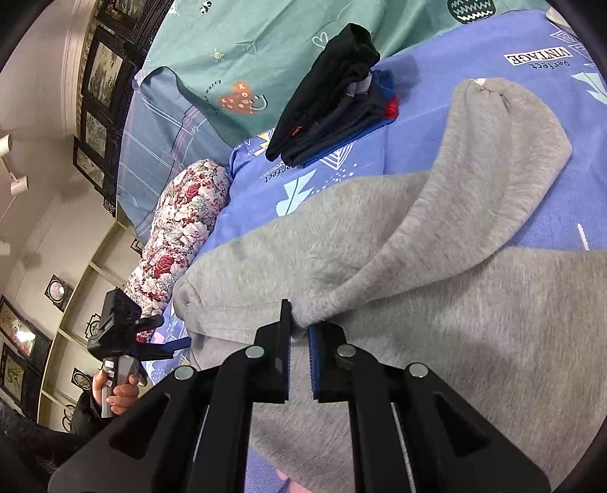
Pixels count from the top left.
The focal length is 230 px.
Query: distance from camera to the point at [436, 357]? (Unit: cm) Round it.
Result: approx. 11 cm
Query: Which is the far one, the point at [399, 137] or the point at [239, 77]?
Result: the point at [239, 77]
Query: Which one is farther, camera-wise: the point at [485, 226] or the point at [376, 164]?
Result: the point at [376, 164]
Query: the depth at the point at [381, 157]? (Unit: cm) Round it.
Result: approx. 29 cm
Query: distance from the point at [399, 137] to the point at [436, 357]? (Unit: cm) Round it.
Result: approx. 29 cm
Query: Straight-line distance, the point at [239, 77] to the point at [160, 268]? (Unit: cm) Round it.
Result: approx. 62 cm
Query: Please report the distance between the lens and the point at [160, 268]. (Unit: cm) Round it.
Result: approx. 60 cm
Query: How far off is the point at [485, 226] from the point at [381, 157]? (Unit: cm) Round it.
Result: approx. 21 cm
